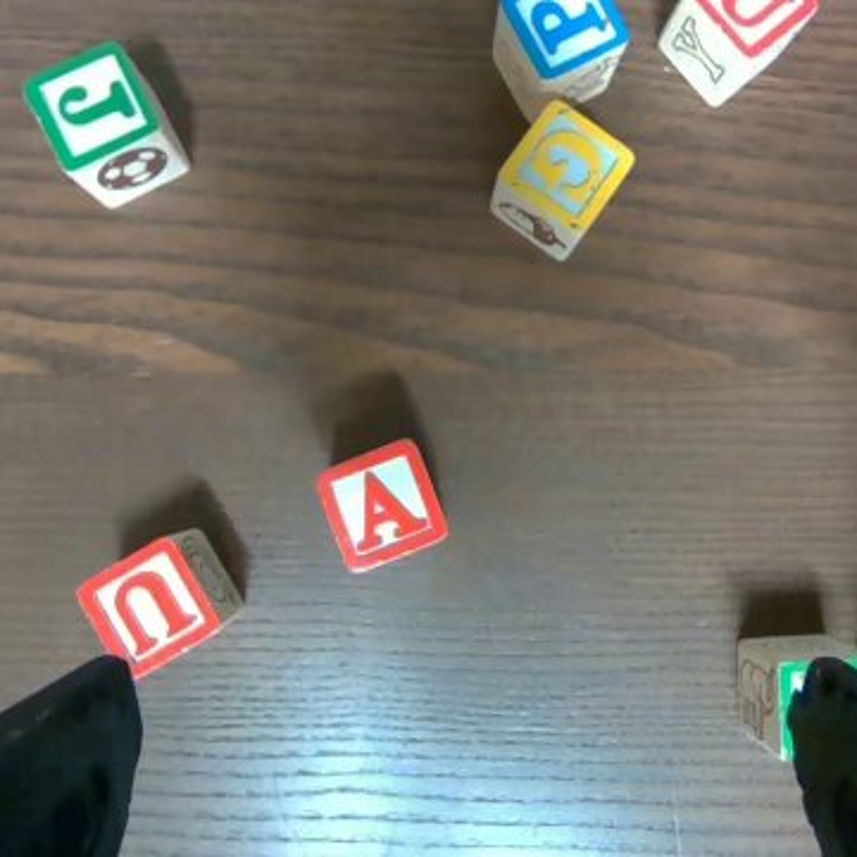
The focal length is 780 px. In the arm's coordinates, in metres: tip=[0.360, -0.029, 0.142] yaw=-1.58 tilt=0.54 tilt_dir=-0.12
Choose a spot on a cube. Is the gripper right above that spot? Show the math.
Cube: at (384, 505)
Going straight down, the gripper lands at: (425, 572)
Error right in the picture ≈ -0.012 m
Error up in the picture ≈ 0.022 m
Picture right, in the arm's axes = (cos(yaw), sin(yaw)) = (cos(-1.58), sin(-1.58)) = (-0.009, -1.000)
Picture up, in the arm's axes = (-sin(yaw), cos(yaw)) = (1.000, -0.009)
Move = error right × picture right + error up × picture up = -0.012 × (-0.009, -1.000) + 0.022 × (1.000, -0.009) = (0.022, 0.012) m
Target = tip + move = (0.360, -0.029) + (0.022, 0.012) = (0.382, -0.017) m
Distance to move = √(0.022² + 0.012²) = 0.025 m
Lined up (within 0.02 m)? 0.025 ≥ 0.02, so no
